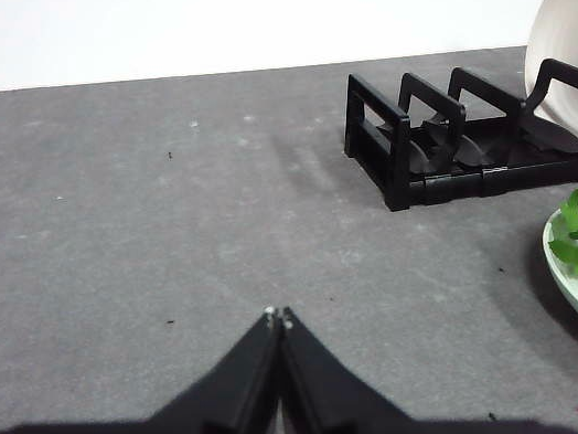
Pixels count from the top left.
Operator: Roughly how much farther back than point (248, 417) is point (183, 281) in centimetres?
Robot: 25.2 centimetres
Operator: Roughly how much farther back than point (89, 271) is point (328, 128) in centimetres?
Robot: 21.2 centimetres
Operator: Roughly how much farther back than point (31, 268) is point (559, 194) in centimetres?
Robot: 7.7 centimetres
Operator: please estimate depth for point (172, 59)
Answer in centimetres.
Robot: 71.7 centimetres
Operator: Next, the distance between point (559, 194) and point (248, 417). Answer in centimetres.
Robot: 41.7 centimetres
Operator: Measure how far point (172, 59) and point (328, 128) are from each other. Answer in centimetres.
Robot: 29.2 centimetres
